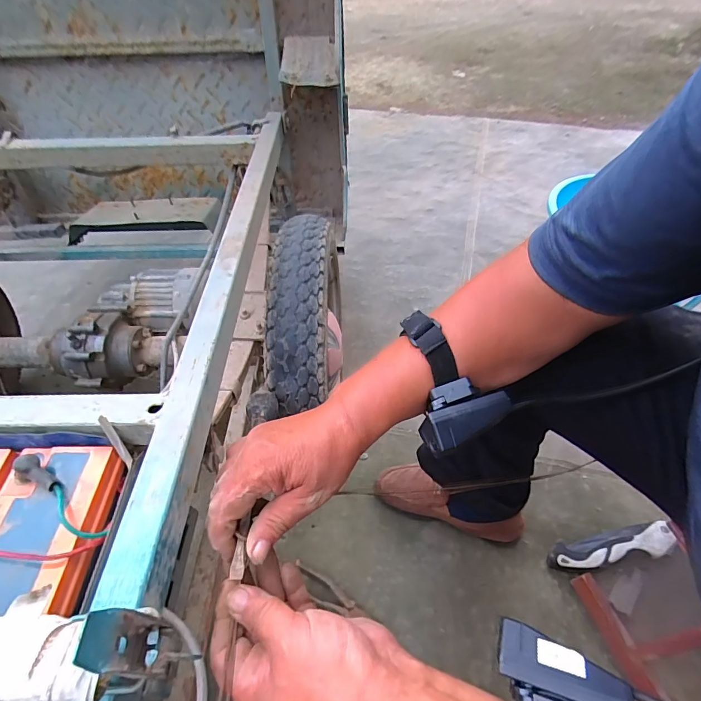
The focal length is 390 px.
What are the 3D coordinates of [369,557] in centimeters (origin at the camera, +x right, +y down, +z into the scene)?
(3.3, 35.6, 66.8)

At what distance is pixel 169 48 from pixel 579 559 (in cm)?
112.1

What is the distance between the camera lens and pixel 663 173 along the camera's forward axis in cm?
20.6

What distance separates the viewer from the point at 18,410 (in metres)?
0.321

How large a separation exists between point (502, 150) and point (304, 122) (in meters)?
1.154

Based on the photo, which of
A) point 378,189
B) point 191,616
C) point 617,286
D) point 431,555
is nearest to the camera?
point 617,286

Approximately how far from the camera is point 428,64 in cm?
235.5

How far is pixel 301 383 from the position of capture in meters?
0.471

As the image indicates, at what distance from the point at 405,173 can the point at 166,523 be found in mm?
1548

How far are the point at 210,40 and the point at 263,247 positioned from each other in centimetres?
38.5

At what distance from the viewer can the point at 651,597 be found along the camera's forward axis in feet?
2.003

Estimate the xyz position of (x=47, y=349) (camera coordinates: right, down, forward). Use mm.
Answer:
(-514, -2, 669)

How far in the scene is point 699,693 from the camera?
54.0 centimetres

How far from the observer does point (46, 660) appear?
0.183m

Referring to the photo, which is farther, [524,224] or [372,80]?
[372,80]

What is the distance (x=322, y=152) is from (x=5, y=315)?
0.775 meters

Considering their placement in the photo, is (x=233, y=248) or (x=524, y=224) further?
(x=524, y=224)

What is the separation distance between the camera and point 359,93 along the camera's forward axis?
90.89 inches

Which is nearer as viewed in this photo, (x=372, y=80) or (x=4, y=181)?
(x=4, y=181)

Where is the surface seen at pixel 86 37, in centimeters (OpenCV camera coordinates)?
(-46.8, -55.5, 70.3)

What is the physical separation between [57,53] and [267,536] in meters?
0.916

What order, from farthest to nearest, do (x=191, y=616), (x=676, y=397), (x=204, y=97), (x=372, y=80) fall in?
(x=372, y=80) > (x=204, y=97) > (x=191, y=616) > (x=676, y=397)

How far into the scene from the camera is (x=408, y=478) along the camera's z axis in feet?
2.232
